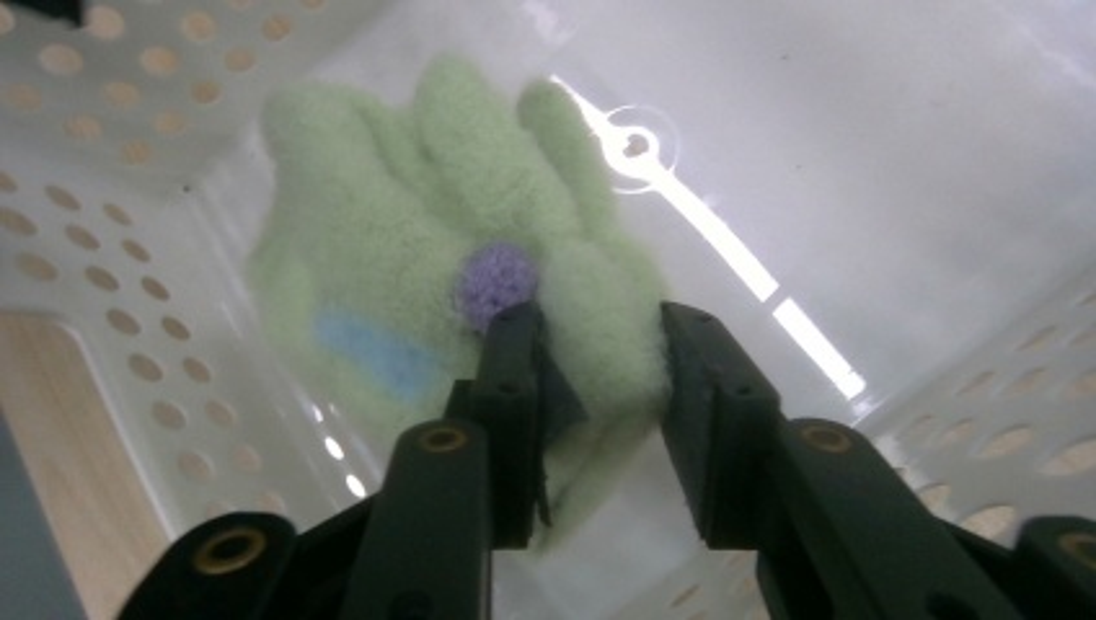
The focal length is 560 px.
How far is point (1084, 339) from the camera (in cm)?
10.3
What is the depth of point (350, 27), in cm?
18.7
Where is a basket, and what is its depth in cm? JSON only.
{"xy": [869, 220], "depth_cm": 14.7}
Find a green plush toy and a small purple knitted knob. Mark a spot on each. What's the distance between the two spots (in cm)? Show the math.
Green plush toy: pixel (440, 182), depth ≈ 9.7 cm
Small purple knitted knob: pixel (497, 285), depth ≈ 9.0 cm
Gap across the image ≈ 2.1 cm
Depth gap = 9.7 - 9.0 = 0.7 cm
Straight-line distance = √(gap across the image² + depth gap²) = √(2.1² + 0.7²) = 2.2 cm
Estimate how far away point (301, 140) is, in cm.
9.4
